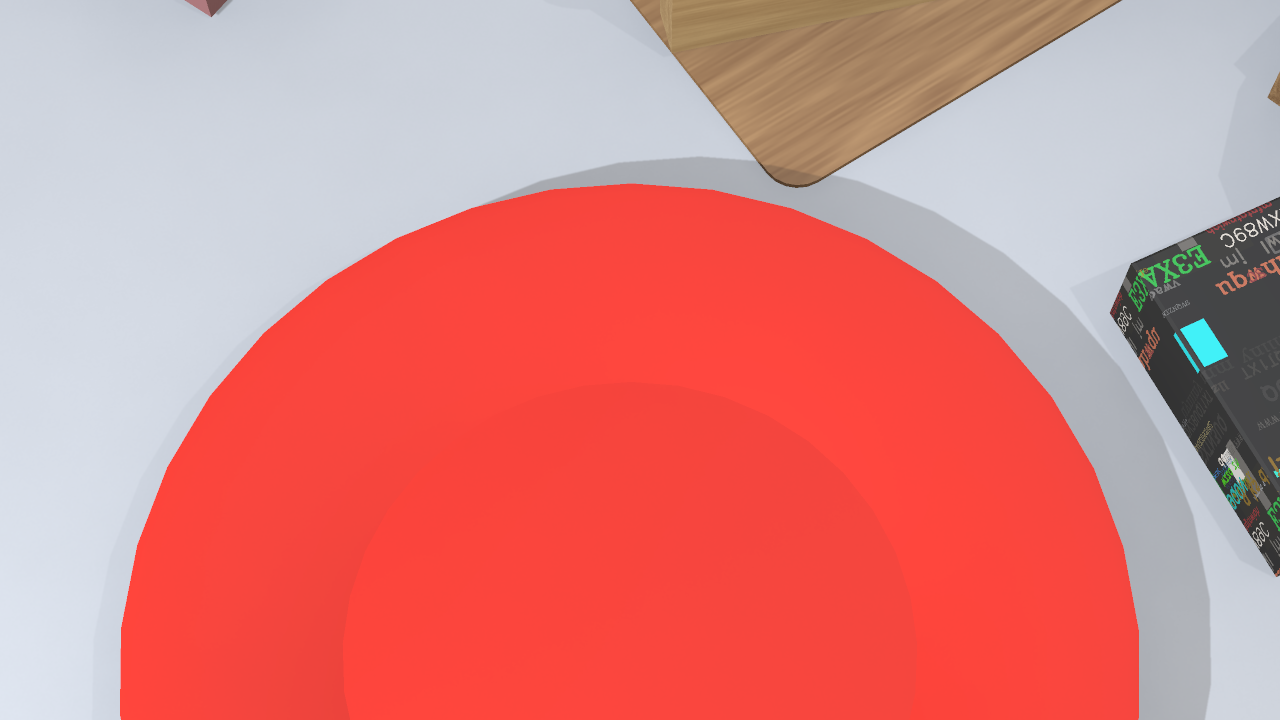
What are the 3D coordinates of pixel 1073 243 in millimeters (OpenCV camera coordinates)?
(117, -32, 607)

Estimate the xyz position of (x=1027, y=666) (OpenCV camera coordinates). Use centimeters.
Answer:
(9.4, 7.5, 54.6)

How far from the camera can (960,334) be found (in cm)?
57.9

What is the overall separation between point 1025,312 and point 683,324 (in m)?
0.092

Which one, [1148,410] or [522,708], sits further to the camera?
[1148,410]

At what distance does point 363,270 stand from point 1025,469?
178 mm

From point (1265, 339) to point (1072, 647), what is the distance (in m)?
0.092

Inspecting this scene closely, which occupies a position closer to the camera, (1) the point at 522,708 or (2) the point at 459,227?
(1) the point at 522,708

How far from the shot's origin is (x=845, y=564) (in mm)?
565

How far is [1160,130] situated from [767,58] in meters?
0.111

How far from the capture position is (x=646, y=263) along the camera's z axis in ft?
1.938

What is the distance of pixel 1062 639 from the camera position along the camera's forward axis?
1.794 feet

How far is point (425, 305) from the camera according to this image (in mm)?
585

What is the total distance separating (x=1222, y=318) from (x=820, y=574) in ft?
0.393

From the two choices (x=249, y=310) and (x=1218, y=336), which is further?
(x=249, y=310)

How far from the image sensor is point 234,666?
546 millimetres

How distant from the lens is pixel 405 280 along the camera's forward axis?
0.586 metres

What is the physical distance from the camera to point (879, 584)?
1.845ft

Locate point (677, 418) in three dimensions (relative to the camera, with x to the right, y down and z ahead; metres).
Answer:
(0.010, 0.015, 0.581)

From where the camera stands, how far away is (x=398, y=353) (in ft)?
1.906
